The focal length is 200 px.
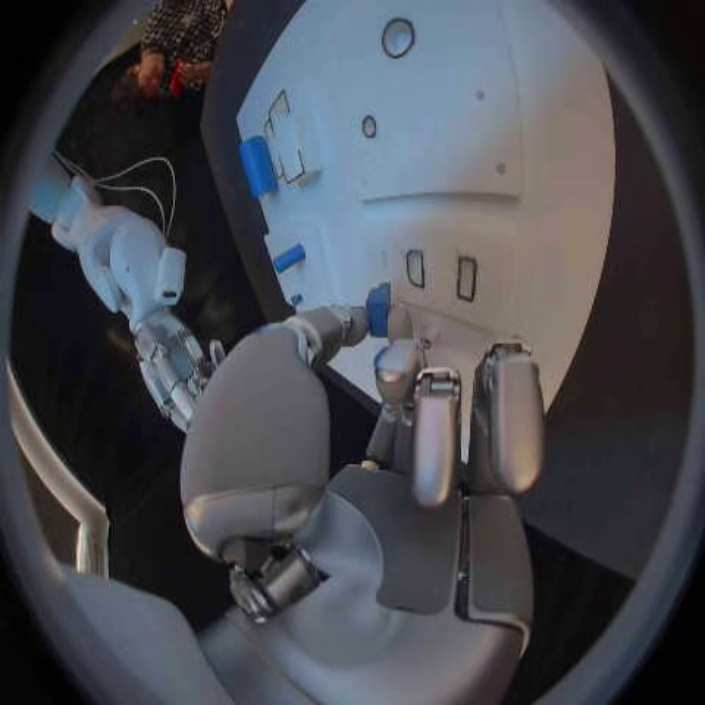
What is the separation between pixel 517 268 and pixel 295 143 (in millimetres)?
181

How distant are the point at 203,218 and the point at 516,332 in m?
0.680

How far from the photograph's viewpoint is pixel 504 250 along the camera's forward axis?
8.5 centimetres

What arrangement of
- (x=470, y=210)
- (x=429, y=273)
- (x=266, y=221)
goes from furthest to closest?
1. (x=266, y=221)
2. (x=429, y=273)
3. (x=470, y=210)

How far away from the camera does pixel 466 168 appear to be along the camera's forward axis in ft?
0.248

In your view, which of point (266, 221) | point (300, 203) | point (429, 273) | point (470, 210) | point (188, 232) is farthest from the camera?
point (188, 232)

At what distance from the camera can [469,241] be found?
9.7cm

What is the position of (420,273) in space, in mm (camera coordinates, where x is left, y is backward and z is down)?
(-47, -131, -43)

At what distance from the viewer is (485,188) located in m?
0.074

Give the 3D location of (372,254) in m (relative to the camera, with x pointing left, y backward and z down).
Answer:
(-0.015, -0.158, -0.064)

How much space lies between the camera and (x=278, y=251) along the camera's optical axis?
278 mm

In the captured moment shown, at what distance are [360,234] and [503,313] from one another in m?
0.121

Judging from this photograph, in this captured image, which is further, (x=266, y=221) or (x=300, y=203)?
(x=266, y=221)

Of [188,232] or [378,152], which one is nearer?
[378,152]

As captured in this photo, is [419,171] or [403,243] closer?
[419,171]

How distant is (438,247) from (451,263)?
0.46 inches

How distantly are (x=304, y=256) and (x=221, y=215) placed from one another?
456 mm

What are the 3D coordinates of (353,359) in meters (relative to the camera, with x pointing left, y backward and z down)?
(0.002, -0.291, 0.011)

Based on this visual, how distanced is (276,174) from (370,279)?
0.153 metres

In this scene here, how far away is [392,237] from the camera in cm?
13.5

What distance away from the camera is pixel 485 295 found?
0.340 feet

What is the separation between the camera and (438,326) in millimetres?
148

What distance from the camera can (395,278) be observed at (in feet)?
0.493
